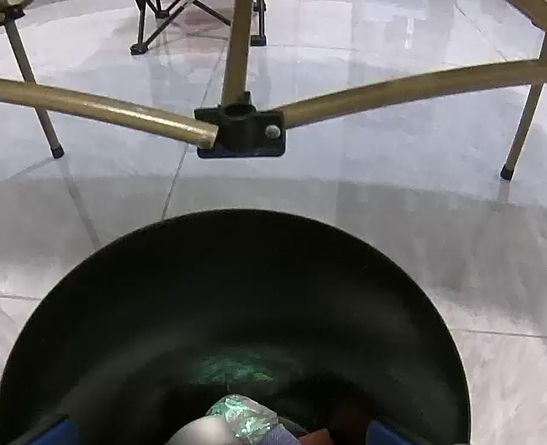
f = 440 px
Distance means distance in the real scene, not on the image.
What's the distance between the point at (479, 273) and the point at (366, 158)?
27.3 centimetres
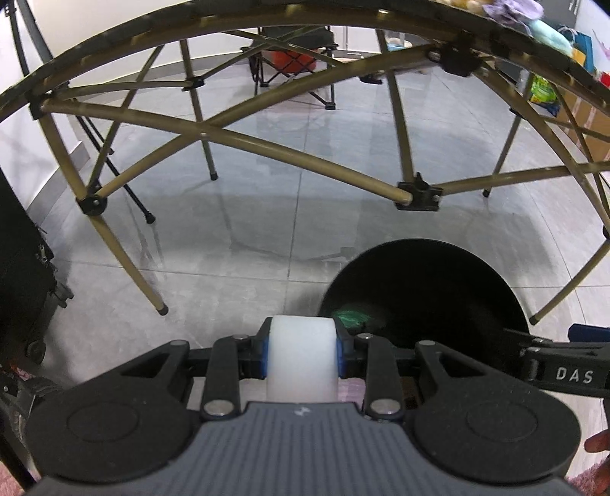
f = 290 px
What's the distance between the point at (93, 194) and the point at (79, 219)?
63.0 centimetres
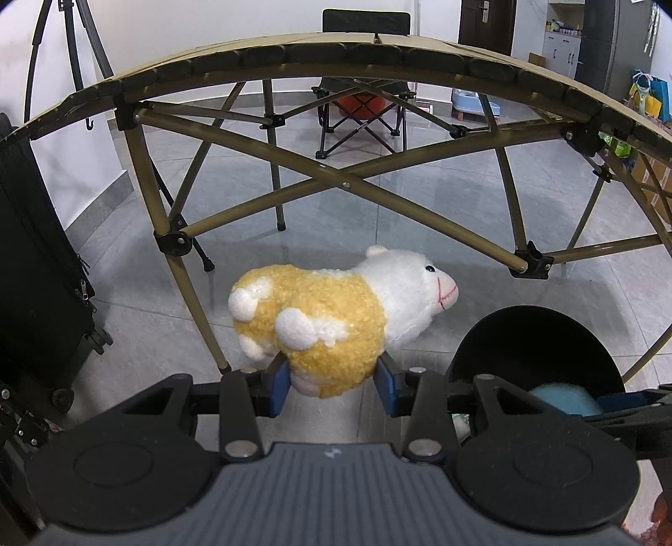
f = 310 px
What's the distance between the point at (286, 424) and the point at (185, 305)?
35.5 centimetres
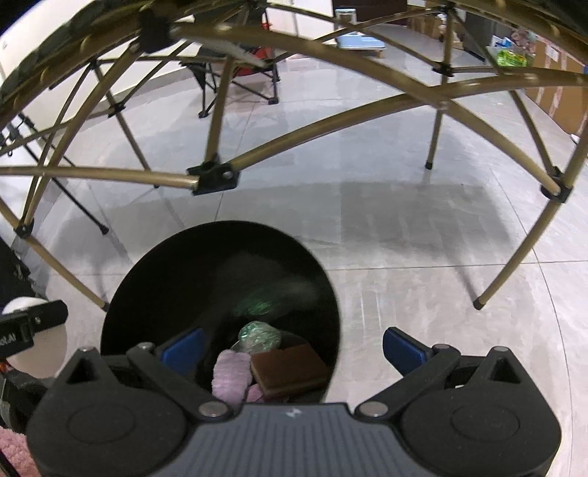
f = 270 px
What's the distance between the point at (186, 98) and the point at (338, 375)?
148.8 centimetres
